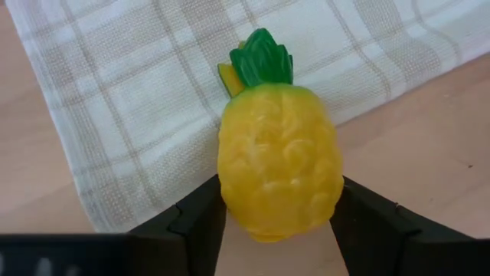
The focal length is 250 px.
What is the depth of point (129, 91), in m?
0.117
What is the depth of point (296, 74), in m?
0.122
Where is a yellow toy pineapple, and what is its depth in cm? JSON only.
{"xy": [279, 160], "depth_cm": 7.6}
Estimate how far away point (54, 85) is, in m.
0.115
